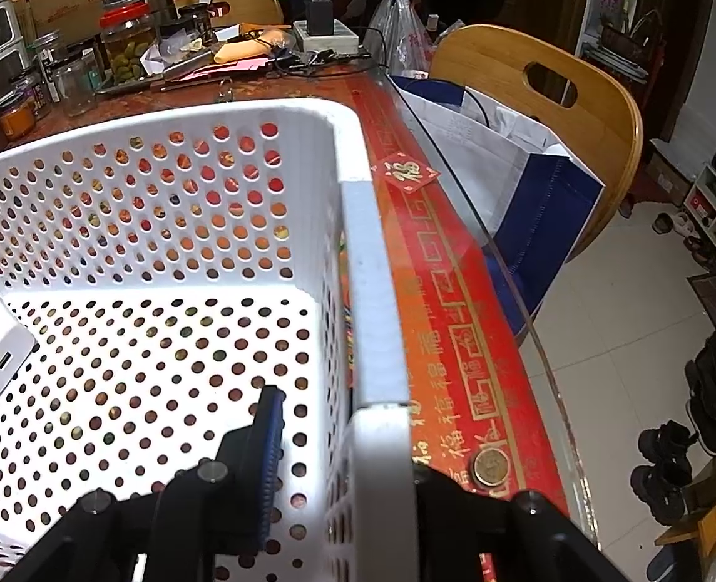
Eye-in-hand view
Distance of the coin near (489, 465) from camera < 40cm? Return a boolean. true
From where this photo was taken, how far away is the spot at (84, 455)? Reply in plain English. Looks like 14.4cm.
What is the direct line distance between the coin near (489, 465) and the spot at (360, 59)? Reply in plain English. I get 59.0cm.
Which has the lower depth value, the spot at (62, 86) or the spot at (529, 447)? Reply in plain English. Going with the spot at (529, 447).
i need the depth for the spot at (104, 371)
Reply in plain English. Around 17.1cm.
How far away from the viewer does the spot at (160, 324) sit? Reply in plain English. The camera is 19.0cm from the spot at (160, 324).
